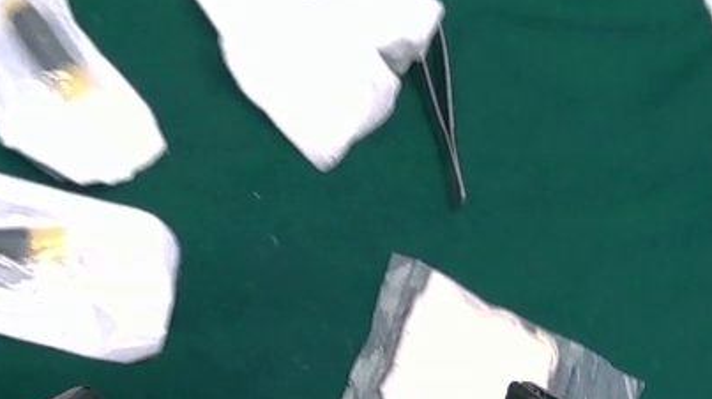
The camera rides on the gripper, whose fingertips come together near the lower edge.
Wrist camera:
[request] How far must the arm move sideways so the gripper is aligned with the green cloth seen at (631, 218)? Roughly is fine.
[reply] Right by 16cm.
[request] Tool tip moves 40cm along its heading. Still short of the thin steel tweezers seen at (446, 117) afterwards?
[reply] No.
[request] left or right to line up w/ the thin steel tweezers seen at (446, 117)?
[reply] Right.
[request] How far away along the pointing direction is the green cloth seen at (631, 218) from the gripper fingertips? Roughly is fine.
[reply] Approximately 18cm.
